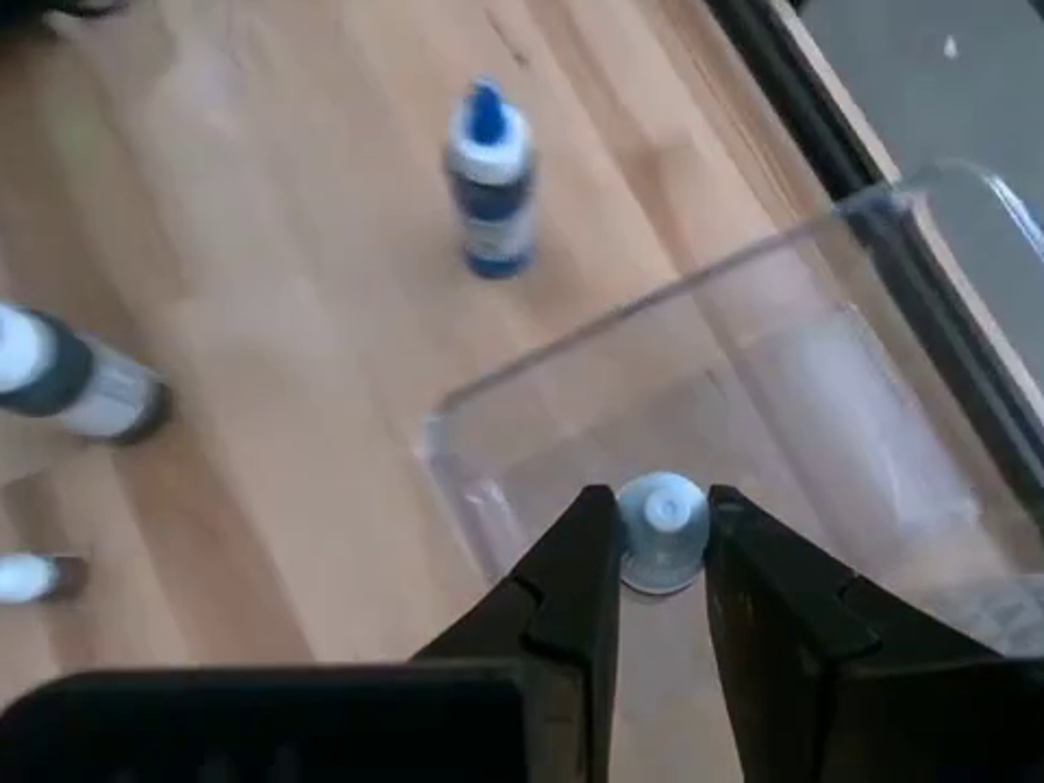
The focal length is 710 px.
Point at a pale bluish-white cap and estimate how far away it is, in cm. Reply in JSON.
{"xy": [662, 501], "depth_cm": 10.1}
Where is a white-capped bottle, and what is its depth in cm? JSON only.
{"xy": [5, 351], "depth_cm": 21.6}
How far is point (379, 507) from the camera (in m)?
0.307
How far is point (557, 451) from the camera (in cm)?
32.2
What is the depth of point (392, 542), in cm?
30.4
